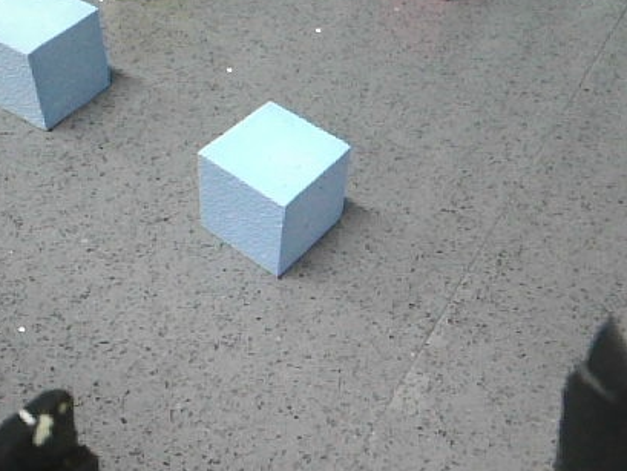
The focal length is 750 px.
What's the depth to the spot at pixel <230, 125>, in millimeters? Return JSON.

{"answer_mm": 501}

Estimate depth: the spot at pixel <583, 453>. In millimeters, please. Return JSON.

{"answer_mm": 106}

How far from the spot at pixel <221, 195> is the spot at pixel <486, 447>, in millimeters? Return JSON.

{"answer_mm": 185}

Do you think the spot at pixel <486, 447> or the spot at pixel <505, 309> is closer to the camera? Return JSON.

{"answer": "spot at pixel <486, 447>"}

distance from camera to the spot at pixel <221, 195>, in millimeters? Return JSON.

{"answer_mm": 405}

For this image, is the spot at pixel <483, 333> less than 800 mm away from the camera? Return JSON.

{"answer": true}

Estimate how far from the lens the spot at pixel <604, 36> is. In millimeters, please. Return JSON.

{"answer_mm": 606}

